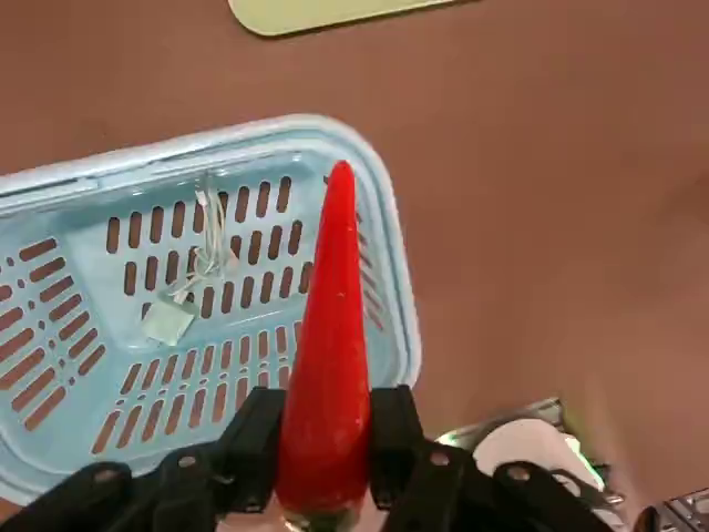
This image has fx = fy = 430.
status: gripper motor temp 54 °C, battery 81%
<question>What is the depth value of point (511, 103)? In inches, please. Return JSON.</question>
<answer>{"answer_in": 18}</answer>
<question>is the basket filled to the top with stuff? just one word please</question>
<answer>no</answer>
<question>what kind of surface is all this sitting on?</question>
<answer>a plain brown surface</answer>
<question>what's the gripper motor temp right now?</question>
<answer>the gripper motor temp is 54 °c.</answer>
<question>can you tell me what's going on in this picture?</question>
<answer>a black gripper is holding a long, shiny red object that tapers to a point, over a light blue plastic basket with slots in it. inside the basket there's a bundle of thin white cord with a small pale square attached. part of a yellowish-green object shows at the top edge, and everything is on a plain brown surface.</answer>
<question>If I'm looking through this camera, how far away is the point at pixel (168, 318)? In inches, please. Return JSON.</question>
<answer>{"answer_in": 17}</answer>
